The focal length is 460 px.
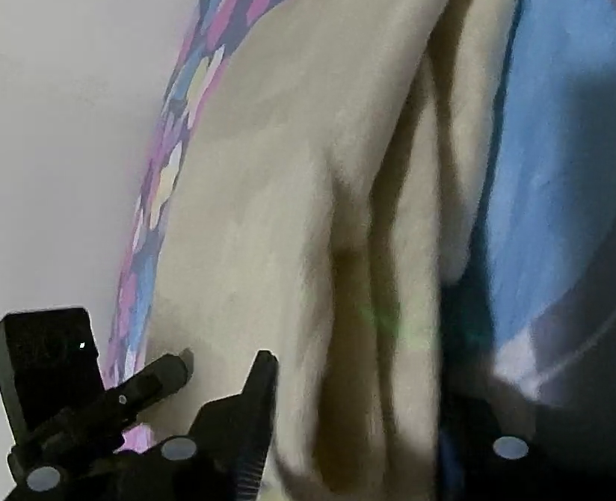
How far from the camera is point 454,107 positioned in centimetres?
11.8

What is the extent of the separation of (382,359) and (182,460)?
5.3 centimetres

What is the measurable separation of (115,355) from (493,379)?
2.771 feet

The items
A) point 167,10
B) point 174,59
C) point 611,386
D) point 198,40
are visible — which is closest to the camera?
point 611,386

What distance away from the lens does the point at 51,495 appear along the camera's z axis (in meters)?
0.065

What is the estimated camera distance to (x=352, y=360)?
0.353 feet

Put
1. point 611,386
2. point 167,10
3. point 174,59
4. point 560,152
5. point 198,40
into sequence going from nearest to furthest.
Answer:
point 611,386 < point 560,152 < point 198,40 < point 167,10 < point 174,59

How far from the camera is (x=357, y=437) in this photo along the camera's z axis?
0.104 meters

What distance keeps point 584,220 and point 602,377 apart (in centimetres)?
3.5

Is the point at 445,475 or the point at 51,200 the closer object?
the point at 445,475

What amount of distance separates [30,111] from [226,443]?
1.376m

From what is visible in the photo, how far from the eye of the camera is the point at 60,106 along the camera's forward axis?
115.9 centimetres

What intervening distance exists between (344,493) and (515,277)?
0.221 feet

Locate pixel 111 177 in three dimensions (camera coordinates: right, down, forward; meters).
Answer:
(-0.559, -0.203, 1.212)

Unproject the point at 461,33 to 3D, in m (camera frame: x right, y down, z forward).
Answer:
(0.044, -0.064, 0.119)

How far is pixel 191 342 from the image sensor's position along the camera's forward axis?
225 mm

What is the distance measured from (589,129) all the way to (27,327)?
1.068 ft

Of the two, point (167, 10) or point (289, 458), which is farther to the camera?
point (167, 10)

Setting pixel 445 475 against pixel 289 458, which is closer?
pixel 445 475

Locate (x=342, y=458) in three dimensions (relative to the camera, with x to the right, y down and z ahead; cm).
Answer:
(0.8, 5.1, 10.4)

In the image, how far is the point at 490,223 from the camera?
0.373 feet

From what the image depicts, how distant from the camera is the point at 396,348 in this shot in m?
0.106

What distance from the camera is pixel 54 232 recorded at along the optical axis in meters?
1.139
